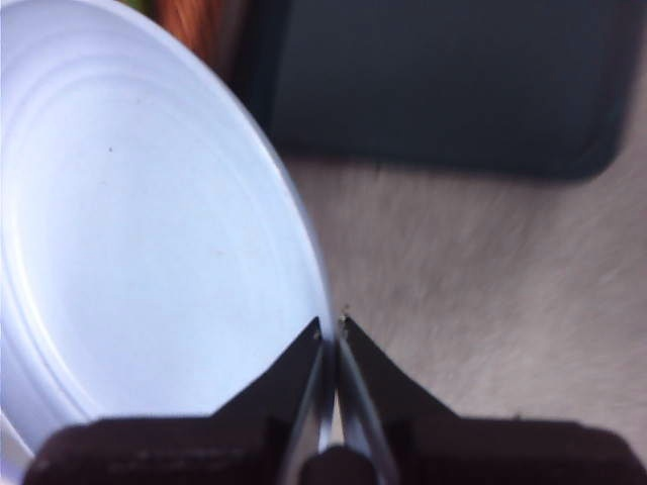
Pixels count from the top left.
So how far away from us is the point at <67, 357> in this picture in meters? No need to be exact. 0.20 meters
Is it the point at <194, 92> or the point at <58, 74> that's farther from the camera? The point at <58, 74>
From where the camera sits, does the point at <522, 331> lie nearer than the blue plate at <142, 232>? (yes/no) No
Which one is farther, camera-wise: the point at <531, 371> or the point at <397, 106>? The point at <397, 106>
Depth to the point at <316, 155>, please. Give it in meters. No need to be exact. 0.32 meters
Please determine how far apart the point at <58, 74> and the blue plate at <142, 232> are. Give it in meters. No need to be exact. 0.06 meters
